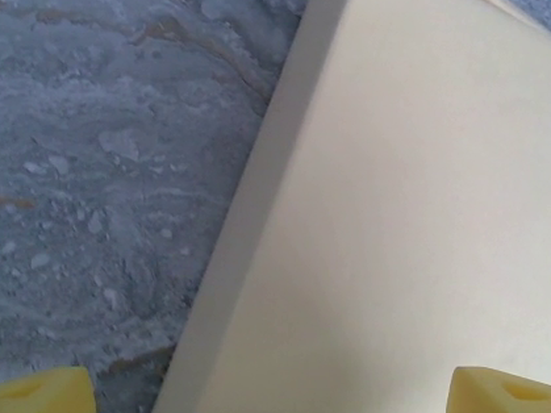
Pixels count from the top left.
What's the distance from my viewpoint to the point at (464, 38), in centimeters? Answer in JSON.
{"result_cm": 12.1}

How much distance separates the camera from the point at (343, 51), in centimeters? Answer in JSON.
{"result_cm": 11.1}

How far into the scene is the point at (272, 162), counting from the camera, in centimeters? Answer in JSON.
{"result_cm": 11.8}

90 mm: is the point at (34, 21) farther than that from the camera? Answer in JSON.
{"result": true}

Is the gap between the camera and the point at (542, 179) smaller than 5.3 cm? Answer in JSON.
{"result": false}

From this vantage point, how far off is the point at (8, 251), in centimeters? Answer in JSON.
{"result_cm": 12.1}

